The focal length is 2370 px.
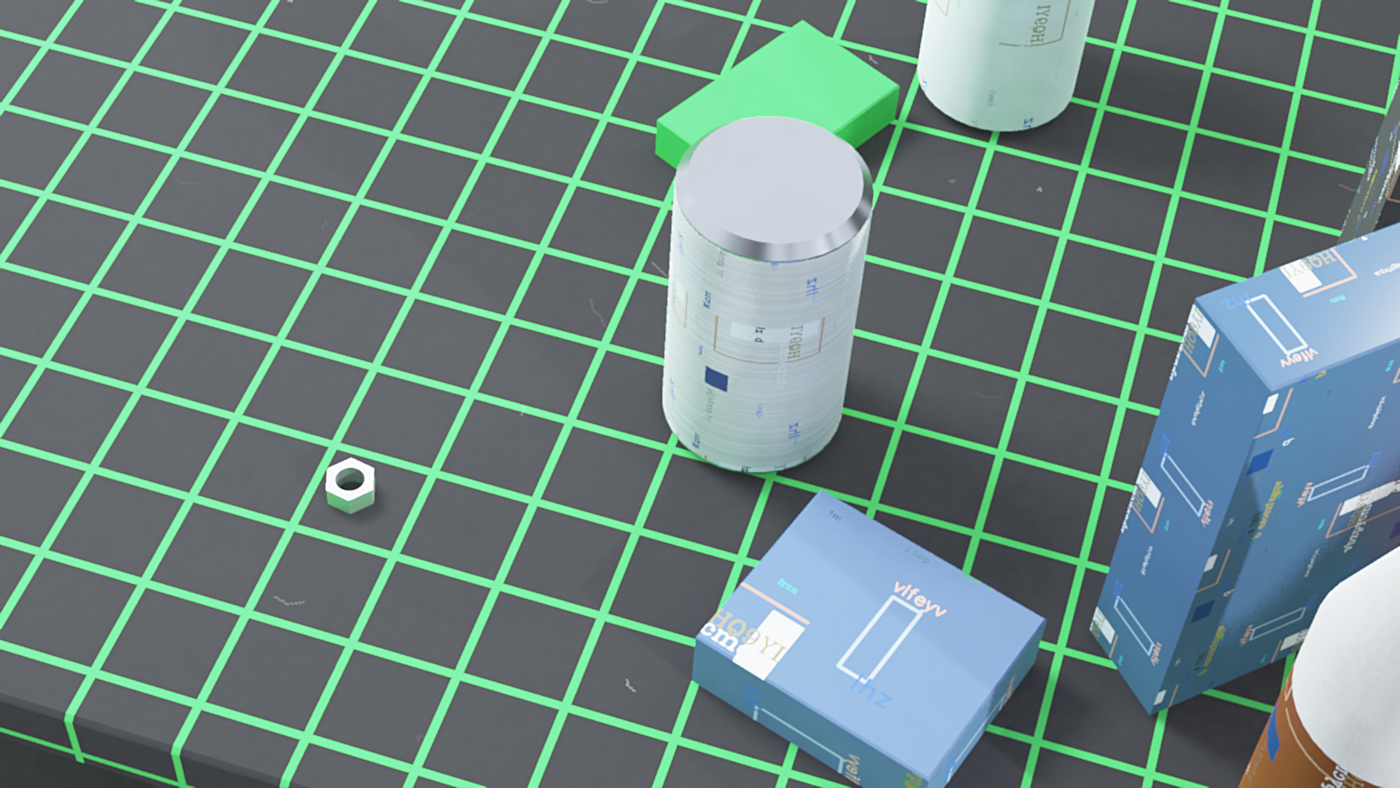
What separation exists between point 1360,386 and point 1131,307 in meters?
0.231

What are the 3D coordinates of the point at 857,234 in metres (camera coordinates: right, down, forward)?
(0.051, -0.052, 0.772)

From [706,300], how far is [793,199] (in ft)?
0.149

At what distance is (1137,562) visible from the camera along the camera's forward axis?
0.771 meters

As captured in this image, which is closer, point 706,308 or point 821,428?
point 706,308

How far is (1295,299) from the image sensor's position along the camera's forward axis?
0.684m

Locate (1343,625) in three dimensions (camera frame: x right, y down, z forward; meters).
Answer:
(0.175, 0.063, 0.643)

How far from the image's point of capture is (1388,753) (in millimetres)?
642

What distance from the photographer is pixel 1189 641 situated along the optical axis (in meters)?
0.768

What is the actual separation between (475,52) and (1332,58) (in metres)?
0.364

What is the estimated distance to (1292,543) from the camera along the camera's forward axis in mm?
748

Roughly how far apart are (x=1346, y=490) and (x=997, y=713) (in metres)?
0.141

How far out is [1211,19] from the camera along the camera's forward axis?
1021 millimetres

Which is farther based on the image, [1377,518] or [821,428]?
[821,428]

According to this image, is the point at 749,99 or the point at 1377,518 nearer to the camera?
the point at 1377,518

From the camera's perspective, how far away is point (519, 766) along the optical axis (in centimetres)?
77.6

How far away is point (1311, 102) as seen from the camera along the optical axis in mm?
991
